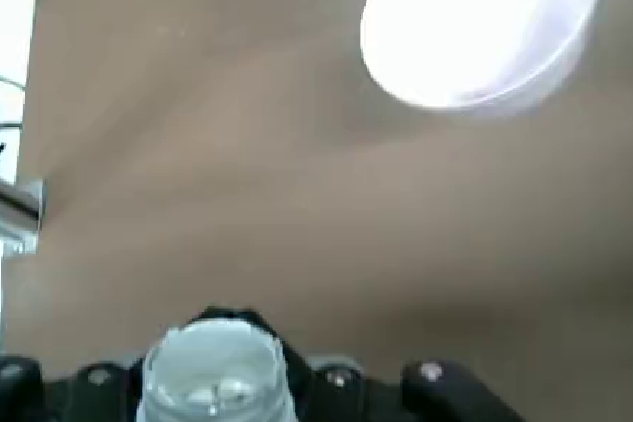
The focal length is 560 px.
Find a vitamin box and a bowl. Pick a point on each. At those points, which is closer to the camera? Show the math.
Vitamin box: pixel (211, 390), depth ≈ 10.8 cm
Bowl: pixel (479, 9), depth ≈ 34.3 cm
Comparison: 10.8 < 34.3
Closer to the camera: vitamin box
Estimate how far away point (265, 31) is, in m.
0.583
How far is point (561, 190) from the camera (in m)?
0.431
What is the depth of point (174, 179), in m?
0.537
